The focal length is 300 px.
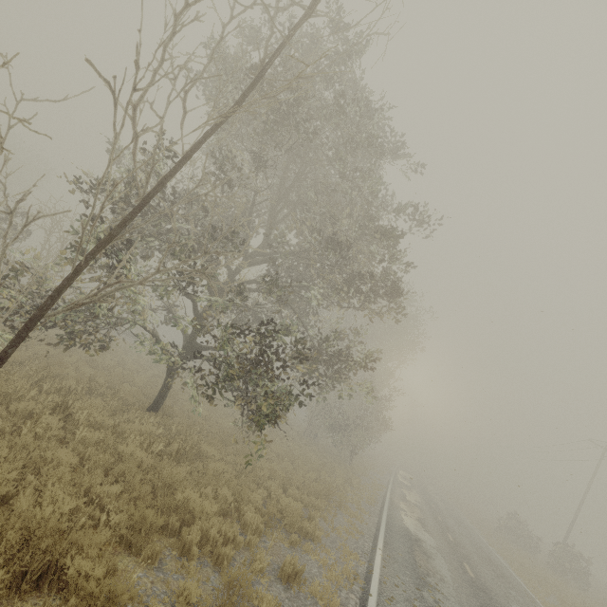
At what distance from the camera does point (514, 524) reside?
97.8 ft

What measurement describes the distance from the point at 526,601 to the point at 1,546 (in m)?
18.6

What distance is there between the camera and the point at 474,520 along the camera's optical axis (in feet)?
110

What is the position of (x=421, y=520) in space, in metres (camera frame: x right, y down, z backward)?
(6.90, 12.66, -17.73)

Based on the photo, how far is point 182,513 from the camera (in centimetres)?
647

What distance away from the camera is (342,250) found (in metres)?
11.4

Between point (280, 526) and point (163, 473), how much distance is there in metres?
3.56

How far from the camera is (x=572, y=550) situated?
2436 cm

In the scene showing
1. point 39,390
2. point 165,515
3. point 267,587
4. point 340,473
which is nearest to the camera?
point 267,587

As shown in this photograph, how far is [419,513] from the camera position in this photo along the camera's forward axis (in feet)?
63.7

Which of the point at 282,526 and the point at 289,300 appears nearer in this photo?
the point at 282,526

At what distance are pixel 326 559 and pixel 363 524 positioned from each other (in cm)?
535

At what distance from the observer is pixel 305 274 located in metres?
15.2

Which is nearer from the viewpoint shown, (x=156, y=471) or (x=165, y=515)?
(x=165, y=515)

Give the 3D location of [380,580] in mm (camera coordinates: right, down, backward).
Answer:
(2047, 7348, -8039)

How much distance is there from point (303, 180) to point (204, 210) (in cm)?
512

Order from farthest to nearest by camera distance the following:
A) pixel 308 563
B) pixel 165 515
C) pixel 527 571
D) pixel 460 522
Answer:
pixel 460 522 > pixel 527 571 > pixel 308 563 > pixel 165 515

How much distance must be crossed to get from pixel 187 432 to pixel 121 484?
15.2 feet

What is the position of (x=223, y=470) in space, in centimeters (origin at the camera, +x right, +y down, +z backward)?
(-252, 527, -955)

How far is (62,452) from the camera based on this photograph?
232 inches

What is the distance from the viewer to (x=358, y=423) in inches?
933

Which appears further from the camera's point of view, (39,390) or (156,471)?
(39,390)
